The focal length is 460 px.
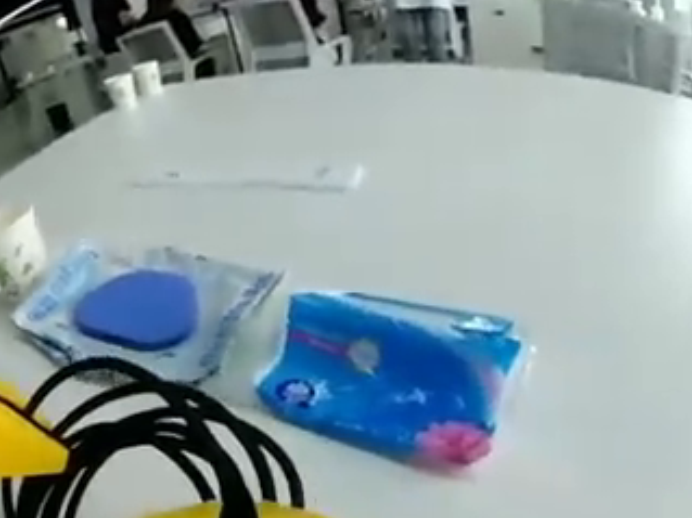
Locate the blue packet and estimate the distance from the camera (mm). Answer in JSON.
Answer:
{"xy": [395, 373], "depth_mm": 243}

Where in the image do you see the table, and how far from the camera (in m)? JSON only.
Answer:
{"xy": [558, 187], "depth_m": 0.429}

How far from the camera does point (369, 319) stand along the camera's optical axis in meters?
0.249

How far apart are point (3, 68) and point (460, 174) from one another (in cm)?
557.3

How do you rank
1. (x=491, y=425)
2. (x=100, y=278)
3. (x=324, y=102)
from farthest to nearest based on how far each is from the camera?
(x=324, y=102)
(x=100, y=278)
(x=491, y=425)

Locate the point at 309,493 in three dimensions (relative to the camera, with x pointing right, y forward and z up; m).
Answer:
(-0.013, 0.198, -0.111)

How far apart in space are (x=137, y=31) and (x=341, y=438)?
121.00 inches

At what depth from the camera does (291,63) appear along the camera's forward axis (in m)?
2.524

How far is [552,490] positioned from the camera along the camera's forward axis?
18.8 cm

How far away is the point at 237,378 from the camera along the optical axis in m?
0.262

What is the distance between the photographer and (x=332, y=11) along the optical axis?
2.701 meters

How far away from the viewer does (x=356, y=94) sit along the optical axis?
74.5 cm

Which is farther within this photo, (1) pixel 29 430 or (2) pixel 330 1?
(2) pixel 330 1

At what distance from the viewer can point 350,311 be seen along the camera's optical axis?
9.79 inches

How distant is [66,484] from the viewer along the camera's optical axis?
12.7 cm

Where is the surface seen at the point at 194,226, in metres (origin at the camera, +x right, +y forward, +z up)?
(-0.145, 0.424, 0.033)

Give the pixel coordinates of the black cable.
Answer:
(144, 469)

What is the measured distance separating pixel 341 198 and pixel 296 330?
0.688 feet

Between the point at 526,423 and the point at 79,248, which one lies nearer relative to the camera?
the point at 526,423

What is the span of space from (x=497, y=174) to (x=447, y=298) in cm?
20.9
